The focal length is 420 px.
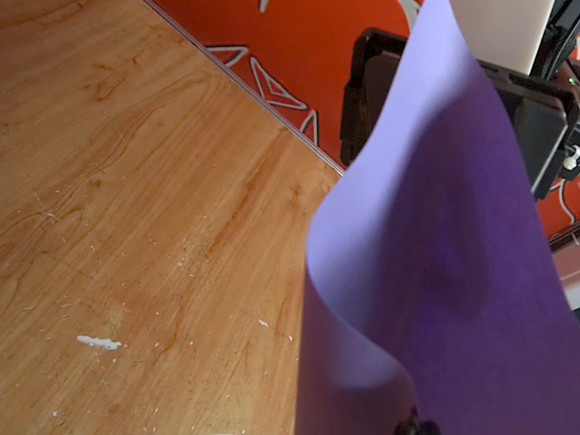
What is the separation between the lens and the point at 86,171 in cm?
43.8

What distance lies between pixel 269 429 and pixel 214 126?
33.8 cm

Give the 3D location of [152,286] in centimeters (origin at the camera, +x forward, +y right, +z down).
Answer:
(41.2, -11.1, 5.6)

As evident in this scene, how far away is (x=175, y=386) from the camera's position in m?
0.377

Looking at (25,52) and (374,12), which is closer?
(25,52)

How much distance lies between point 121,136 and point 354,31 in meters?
0.356

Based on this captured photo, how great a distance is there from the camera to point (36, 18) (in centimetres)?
49.7

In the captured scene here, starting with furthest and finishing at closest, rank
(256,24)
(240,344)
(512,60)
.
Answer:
(256,24), (240,344), (512,60)

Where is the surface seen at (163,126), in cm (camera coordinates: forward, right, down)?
(51.8, -13.0, -9.5)

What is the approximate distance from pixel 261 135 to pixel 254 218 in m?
0.141

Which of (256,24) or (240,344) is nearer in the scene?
(240,344)

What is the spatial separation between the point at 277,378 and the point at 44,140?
28.3cm

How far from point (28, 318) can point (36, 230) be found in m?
0.067

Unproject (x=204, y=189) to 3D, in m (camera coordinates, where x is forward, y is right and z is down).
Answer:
(0.504, -0.086, -0.030)

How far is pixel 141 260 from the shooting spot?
16.50 inches

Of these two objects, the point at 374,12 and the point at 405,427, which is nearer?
the point at 405,427

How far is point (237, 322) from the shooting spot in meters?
0.438

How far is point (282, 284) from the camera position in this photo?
0.495m

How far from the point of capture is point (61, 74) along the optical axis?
18.78 inches

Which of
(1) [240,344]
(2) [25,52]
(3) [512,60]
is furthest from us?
(2) [25,52]

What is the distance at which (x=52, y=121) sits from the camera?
0.444 metres

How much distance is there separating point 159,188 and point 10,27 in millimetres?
184

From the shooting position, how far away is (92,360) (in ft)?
1.173
